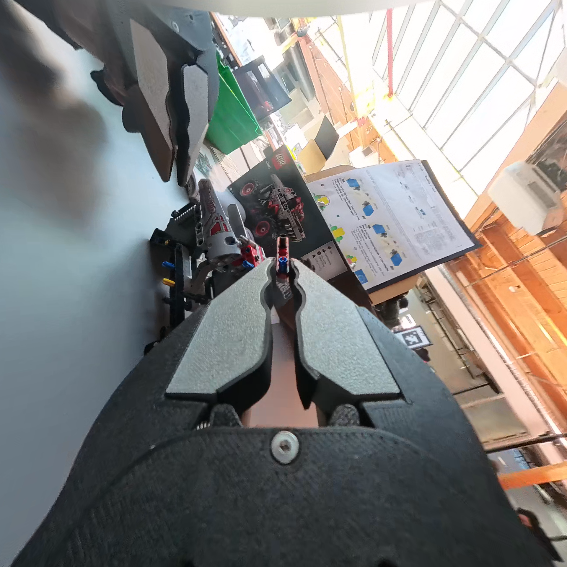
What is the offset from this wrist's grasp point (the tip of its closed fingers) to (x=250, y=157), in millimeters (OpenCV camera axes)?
(-117, -431, 688)

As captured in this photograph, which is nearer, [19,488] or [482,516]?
[482,516]

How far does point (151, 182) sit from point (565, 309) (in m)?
6.28

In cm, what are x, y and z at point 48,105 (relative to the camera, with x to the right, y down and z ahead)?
(-19.5, -14.8, 19.8)

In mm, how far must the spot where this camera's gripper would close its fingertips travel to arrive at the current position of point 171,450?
117

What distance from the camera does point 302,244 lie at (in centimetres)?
39.5

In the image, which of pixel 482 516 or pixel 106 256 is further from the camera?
pixel 106 256

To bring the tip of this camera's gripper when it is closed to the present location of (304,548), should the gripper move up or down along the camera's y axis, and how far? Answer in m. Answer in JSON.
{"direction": "down", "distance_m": 0.056}

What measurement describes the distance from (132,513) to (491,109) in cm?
749.0

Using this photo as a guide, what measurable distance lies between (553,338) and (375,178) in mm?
6836

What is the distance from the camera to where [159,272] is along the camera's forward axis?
217 millimetres

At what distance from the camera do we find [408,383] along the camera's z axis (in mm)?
67

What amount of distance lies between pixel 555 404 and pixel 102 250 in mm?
7672

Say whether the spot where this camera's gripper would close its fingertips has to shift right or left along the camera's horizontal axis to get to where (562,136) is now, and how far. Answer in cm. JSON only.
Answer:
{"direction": "right", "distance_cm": 265.0}

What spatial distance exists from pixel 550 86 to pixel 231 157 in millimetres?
6097

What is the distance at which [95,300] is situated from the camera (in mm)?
157

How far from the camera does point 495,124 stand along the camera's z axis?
4968 millimetres

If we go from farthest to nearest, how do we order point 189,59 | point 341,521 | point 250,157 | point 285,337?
1. point 250,157
2. point 285,337
3. point 189,59
4. point 341,521

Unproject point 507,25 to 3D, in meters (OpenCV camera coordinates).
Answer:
(3.781, -4.355, 4.016)

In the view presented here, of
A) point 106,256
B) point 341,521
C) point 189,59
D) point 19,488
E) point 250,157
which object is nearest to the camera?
point 341,521

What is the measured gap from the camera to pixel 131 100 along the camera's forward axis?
0.17 m

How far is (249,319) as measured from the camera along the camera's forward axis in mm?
89

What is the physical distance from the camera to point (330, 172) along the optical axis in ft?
1.91

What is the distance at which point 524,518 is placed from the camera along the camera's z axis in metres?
2.99

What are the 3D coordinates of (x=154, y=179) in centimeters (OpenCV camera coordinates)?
(-15.2, -12.2, 27.9)

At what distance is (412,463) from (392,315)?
2458 mm
